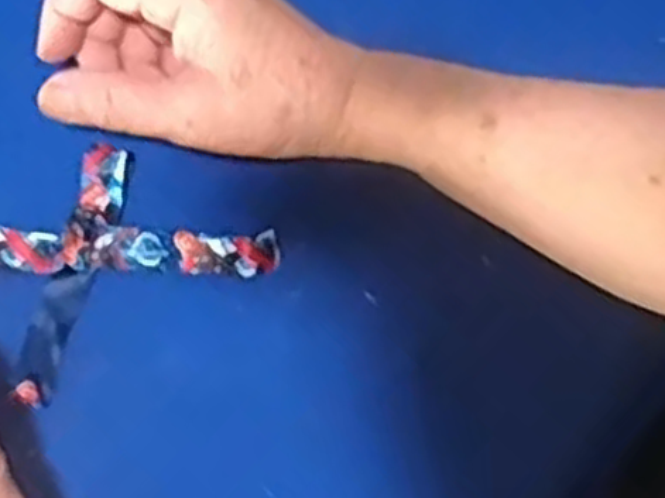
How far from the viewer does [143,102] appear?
0.407m

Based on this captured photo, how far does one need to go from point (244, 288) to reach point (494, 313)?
0.377 feet

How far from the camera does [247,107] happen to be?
1.343 feet

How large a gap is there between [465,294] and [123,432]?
0.164 m

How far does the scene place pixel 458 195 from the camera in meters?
0.442

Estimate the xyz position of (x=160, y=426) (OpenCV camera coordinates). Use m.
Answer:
(-0.075, 0.078, 0.431)

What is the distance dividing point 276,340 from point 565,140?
0.153 m

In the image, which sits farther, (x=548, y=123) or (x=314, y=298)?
(x=314, y=298)

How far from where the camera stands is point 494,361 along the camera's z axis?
0.457 metres

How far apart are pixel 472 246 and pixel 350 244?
0.056 m

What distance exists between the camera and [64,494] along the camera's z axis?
417 millimetres

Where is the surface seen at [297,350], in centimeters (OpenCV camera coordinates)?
(-1.6, 4.6, 44.4)

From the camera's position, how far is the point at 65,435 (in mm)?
427

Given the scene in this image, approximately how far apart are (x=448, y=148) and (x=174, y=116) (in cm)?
11.3

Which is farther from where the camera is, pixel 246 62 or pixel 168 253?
pixel 168 253

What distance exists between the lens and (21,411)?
1.407ft

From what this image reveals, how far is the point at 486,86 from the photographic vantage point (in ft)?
1.352

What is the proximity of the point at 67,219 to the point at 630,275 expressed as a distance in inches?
9.93

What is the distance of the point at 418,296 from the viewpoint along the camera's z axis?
1.497ft

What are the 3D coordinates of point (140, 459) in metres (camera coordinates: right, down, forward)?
(-0.083, 0.091, 0.426)

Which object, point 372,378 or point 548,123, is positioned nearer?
point 548,123
